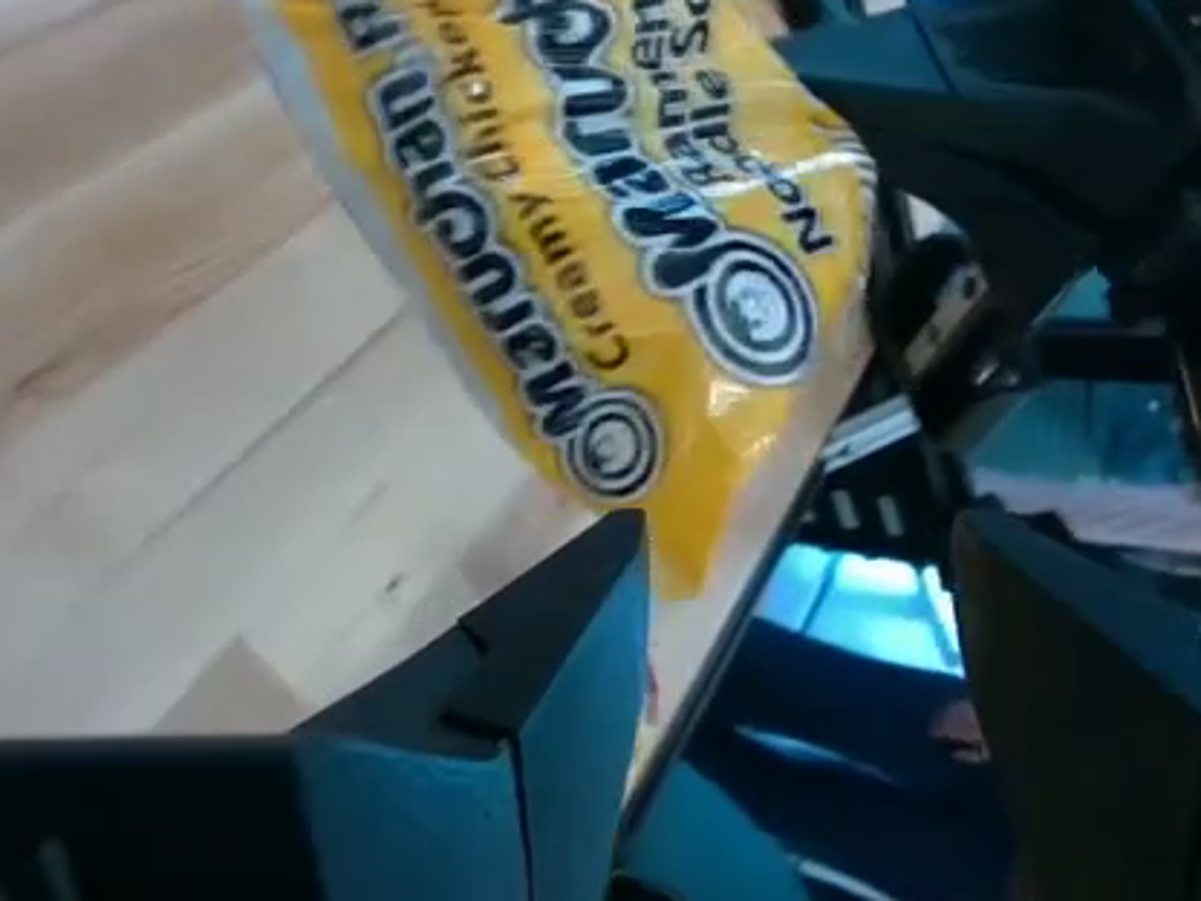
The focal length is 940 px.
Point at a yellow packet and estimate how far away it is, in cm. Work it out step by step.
Location: (599, 177)
Opposite edges: (394, 270), (749, 17)
Apparent span = √((749 - 394)² + (270 - 17)²) = 436 px
Physical span ≈ 7.2 cm
Distance from the camera = focal length · physical span / apparent span = 940 · 7.2 / 436 = 15.5 cm
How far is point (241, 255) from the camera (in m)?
0.282
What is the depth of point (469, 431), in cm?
36.8
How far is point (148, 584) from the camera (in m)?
0.265
